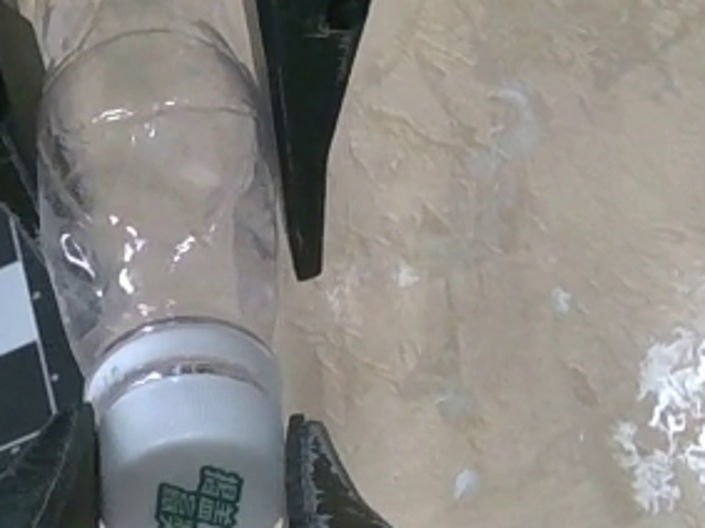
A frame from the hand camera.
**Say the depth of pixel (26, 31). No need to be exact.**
19 cm.

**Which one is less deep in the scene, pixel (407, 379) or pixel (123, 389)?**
Pixel (123, 389).

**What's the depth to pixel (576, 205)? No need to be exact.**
35 cm.

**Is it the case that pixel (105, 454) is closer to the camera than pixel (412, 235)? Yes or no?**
Yes.

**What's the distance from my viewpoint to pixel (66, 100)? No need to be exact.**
18 cm.

